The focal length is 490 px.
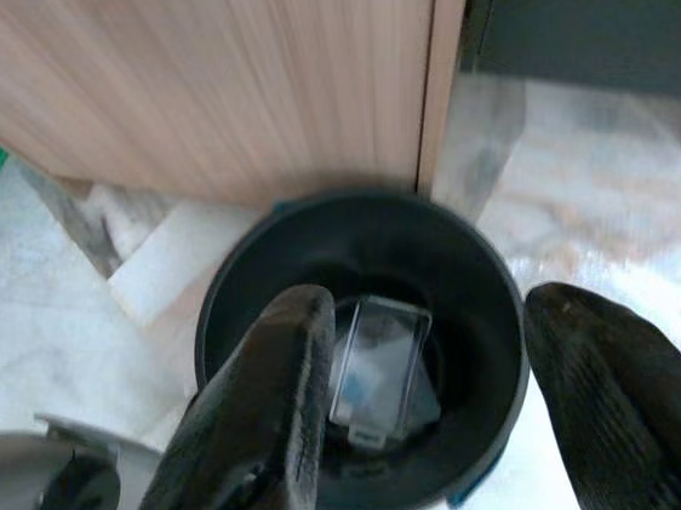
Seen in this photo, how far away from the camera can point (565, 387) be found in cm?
7.9

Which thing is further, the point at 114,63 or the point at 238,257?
the point at 238,257

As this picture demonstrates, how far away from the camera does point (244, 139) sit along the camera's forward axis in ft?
1.53

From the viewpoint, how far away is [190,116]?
444 mm

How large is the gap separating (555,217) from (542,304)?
72.3 cm

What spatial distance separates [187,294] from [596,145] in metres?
0.69

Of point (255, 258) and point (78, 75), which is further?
point (255, 258)

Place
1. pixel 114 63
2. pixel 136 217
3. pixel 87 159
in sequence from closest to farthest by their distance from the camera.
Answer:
pixel 114 63
pixel 87 159
pixel 136 217

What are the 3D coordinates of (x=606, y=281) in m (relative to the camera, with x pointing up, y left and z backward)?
(-0.040, -0.395, -0.716)

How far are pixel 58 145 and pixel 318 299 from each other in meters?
0.63

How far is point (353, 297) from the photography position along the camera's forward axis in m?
0.72

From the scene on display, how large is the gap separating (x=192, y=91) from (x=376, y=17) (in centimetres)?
18.1

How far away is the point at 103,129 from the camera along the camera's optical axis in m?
0.52

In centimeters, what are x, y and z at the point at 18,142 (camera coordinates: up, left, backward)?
(13.8, 39.6, -62.1)

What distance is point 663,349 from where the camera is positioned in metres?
0.07

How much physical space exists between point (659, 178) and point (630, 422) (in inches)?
32.88

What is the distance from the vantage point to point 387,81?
0.33 meters

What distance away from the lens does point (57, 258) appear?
0.83 metres

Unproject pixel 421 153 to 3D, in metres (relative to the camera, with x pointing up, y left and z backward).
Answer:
(0.088, -0.070, -0.429)

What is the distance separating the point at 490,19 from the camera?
467mm

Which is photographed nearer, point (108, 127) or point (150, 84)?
point (150, 84)

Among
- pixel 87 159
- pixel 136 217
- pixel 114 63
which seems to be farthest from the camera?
pixel 136 217

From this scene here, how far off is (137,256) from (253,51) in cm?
56.9
